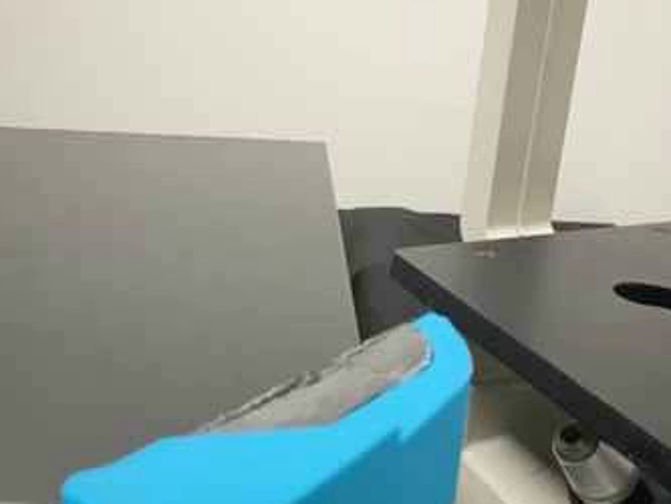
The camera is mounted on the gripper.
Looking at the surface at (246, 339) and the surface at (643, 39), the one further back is the surface at (643, 39).
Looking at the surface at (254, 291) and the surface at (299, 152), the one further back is the surface at (299, 152).
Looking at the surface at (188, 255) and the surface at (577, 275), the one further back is the surface at (188, 255).
